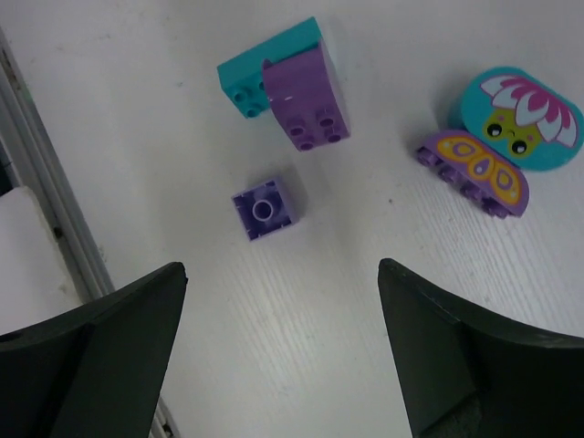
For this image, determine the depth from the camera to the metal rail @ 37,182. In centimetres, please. 28.3
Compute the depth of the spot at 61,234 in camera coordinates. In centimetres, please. 28.3
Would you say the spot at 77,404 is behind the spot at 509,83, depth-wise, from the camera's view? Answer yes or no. no
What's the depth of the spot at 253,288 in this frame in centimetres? 25.3
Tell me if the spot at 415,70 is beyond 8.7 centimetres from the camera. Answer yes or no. yes
